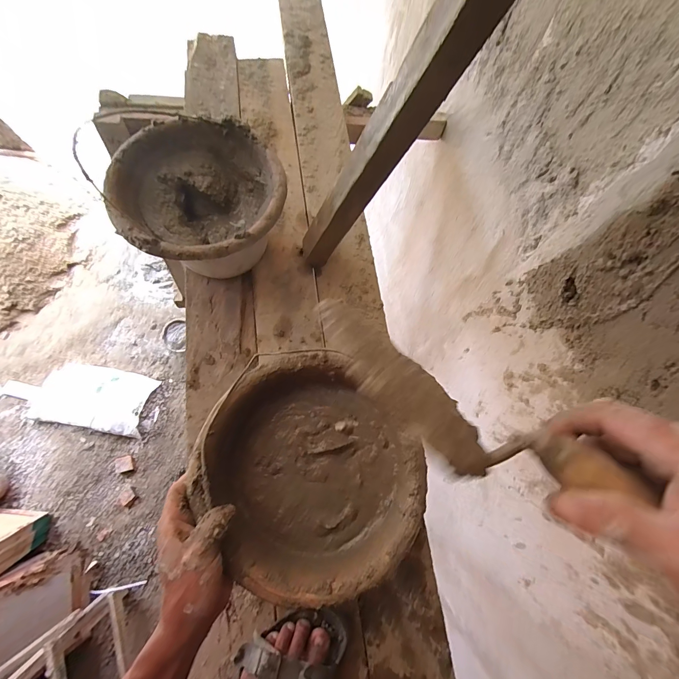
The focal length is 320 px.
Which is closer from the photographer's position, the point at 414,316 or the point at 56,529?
the point at 414,316

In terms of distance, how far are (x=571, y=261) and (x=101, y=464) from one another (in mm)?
2742

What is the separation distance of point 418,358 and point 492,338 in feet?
1.881

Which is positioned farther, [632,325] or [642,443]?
[632,325]

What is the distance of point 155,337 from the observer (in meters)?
2.495

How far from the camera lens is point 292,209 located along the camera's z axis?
2.122ft

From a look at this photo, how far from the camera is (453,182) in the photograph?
863 mm

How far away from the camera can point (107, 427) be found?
7.095 ft

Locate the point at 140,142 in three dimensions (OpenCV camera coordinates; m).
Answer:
(-0.298, -0.295, 0.478)

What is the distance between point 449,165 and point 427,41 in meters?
0.643

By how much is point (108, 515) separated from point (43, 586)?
1.349ft

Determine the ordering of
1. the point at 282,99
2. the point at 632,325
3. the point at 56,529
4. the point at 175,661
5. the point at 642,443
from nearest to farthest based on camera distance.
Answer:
1. the point at 642,443
2. the point at 175,661
3. the point at 632,325
4. the point at 282,99
5. the point at 56,529

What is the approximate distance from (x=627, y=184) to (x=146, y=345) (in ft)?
9.245

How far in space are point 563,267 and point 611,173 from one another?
0.144m

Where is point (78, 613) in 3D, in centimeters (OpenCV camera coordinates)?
(-142.1, 149.3, 174.2)

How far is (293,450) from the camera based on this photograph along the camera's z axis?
394 millimetres

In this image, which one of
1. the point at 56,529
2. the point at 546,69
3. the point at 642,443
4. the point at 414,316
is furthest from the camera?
the point at 56,529

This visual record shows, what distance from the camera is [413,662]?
43.7 centimetres

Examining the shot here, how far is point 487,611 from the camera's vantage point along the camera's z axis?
1029 mm

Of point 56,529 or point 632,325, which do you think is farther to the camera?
point 56,529

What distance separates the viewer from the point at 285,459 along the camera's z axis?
39.1 centimetres

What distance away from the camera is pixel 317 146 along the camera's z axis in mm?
694

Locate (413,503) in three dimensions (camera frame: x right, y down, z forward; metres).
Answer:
(0.082, 0.182, 0.354)
